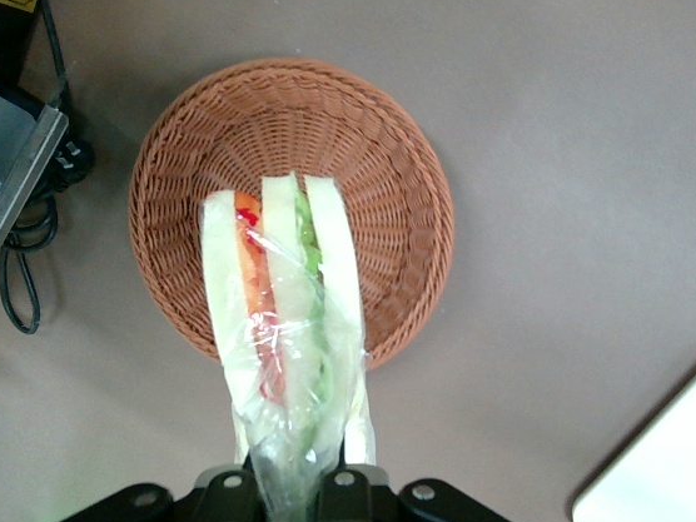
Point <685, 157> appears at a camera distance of 421 millimeters.
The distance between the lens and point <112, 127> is 486 millimeters.
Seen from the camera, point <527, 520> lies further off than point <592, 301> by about 75 millimeters.
